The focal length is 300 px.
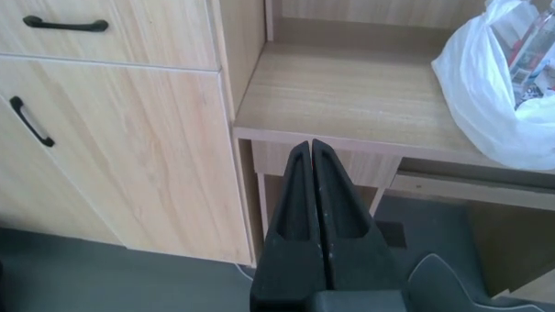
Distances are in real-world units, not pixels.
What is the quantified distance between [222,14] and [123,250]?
1.00 m

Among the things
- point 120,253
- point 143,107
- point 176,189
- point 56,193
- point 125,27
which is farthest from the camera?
point 120,253

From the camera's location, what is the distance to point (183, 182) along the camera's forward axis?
69.4 cm

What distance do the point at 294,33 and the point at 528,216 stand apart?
34.11 inches

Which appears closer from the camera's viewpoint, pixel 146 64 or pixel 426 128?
pixel 146 64

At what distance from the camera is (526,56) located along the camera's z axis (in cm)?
55.7

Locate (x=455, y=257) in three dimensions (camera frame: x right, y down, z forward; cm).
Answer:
(66.8, 38.0, 108.9)

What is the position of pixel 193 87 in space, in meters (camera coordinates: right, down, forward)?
(-0.139, -0.113, 0.499)

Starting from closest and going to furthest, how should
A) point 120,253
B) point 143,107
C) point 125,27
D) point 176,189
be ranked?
point 125,27 < point 143,107 < point 176,189 < point 120,253

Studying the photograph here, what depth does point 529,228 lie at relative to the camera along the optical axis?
85.6cm

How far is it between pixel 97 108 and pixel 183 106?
0.568 feet

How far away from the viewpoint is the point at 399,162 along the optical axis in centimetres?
58.5

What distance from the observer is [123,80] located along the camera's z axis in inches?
19.94

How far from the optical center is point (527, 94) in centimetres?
62.6

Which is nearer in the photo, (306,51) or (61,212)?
(306,51)

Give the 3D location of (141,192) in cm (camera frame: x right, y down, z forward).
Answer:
(-33.9, 9.2, 74.8)

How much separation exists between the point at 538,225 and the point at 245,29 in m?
0.95

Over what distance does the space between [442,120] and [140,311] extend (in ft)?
3.40

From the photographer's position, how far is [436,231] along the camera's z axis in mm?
1155

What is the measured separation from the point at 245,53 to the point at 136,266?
34.73 inches

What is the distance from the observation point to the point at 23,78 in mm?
534

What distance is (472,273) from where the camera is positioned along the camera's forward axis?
3.448ft

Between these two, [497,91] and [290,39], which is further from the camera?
[290,39]
